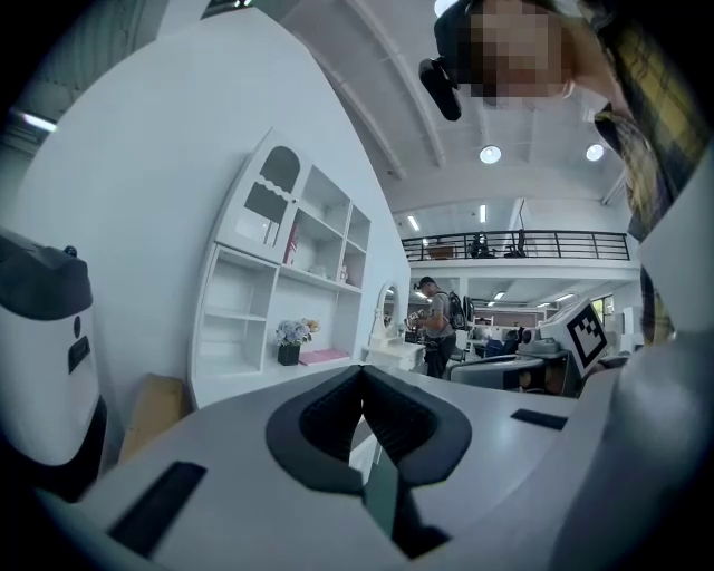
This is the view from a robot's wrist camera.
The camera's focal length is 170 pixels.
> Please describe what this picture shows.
The picture shows a wide-angle view of a bright indoor space with a dark gripper in the foreground, a white shelving cabinet holding flowers against a wall, people nearby, and a railed upper level in the background.
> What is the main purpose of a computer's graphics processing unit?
A graphics processing unit is designed mainly to render images and perform many calculations in parallel.
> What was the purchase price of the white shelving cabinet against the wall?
The price of the cabinet cannot be determined from the photo.
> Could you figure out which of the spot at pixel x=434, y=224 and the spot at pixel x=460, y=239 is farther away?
the spot at pixel x=434, y=224
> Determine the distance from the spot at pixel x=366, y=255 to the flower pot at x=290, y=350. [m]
0.87 metres
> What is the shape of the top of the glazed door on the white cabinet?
It is arched.
